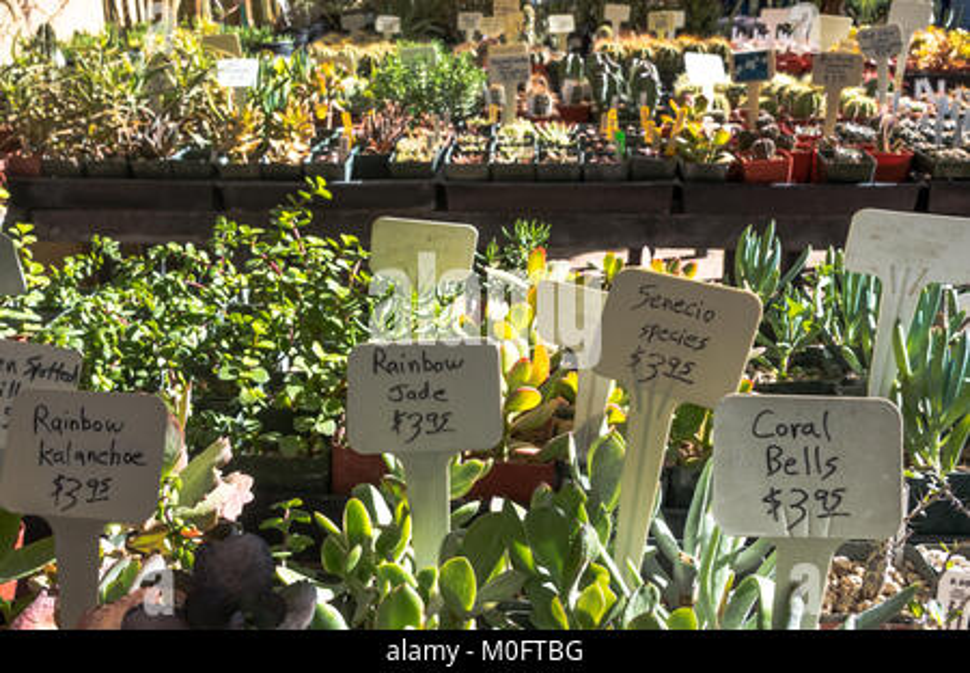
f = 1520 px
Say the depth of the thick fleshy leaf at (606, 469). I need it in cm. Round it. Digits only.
82
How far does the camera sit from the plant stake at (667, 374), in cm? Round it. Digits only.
75
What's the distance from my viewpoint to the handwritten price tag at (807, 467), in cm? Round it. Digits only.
68
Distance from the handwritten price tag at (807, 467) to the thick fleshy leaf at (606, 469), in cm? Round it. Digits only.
16
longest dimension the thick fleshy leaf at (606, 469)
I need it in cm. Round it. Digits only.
4
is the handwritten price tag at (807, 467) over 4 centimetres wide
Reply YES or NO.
YES
